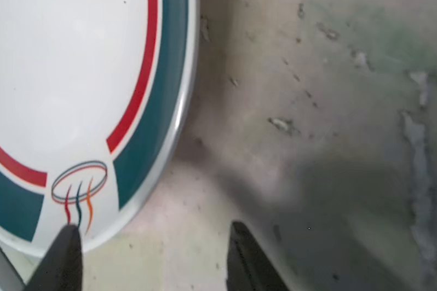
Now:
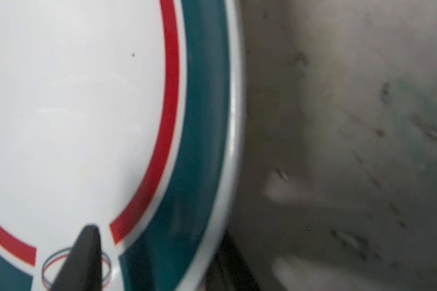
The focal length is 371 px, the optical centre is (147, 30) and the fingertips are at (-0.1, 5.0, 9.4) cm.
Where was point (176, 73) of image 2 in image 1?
[155, 13]
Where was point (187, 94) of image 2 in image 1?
[162, 29]
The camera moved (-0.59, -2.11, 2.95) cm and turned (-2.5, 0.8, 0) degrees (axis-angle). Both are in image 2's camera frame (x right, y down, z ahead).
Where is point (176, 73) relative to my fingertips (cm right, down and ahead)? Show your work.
Match in image 1: (155, 13)
Lens distortion: small
Corrected for the turn = (155, 13) rotated by (2.5, -0.8, 0) degrees = (150, -3)
Shift in y = -3 − 73 = -76 px
Pixels from centre = -3 − 30 = -33 px
Depth = (focal length × move down − pixels from centre × move ahead) / shift = (371 × (-2.11) − (-33) × 2.95) / (-76) = (-782.81 − (-97.35)) / (-76) = -685.46 / (-76) = 9.0 cm
Right of the camera = (x − centre x) × depth / focal length = (176 − 147) × 9.0 / 371 = 0.7 cm
Down from the camera = (y − centre y) × depth / focal length = (73 − 30) × 9.0 / 371 = 1.0 cm
Offset = (right, down, depth) − fingertips = (0.7, 1.0, 9.0) − (-0.1, 5.0, 9.4) = (0.8, -4.0, -0.4) cm
Between the fingers? no
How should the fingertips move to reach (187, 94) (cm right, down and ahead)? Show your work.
Match in image 1: (162, 29)
Lens distortion: small
Corrected for the turn = (162, 29) rotated by (2.5, -0.8, 0) degrees = (157, 13)
Shift in y = 13 − 94 = -81 px
Pixels from centre = 13 − 30 = -17 px
Depth = (focal length × move down − pixels from centre × move ahead) / shift = (371 × (-2.11) − (-17) × 2.95) / (-81) = (-782.81 − (-50.15)) / (-81) = -732.66 / (-81) = 9.0 cm
Right of the camera = (x − centre x) × depth / focal length = (187 − 147) × 9.0 / 371 = 1.0 cm
Down from the camera = (y − centre y) × depth / focal length = (94 − 30) × 9.0 / 371 = 1.6 cm
Offset = (right, down, depth) − fingertips = (1.0, 1.6, 9.0) − (-0.1, 5.0, 9.4) = (1.1, -3.4, -0.4) cm
Between the fingers? no
